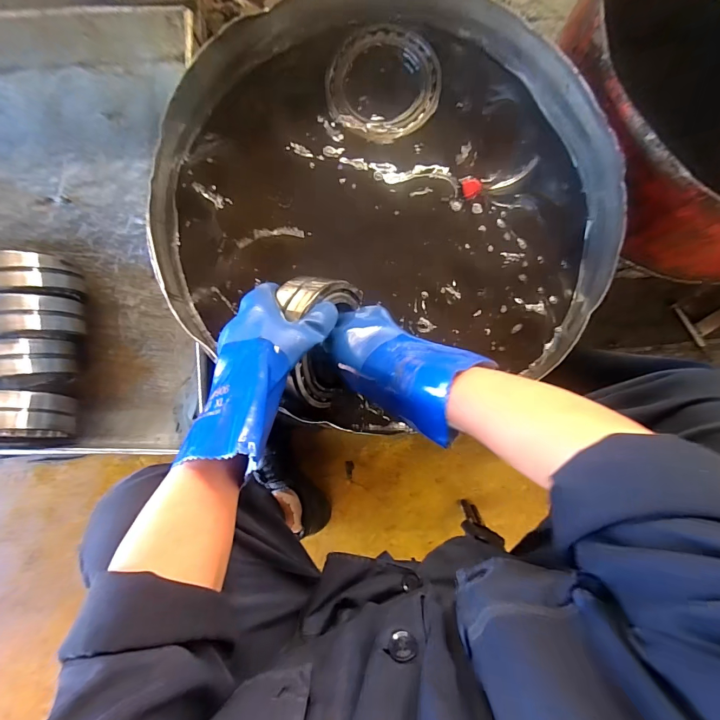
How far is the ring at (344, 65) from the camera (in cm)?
53.1
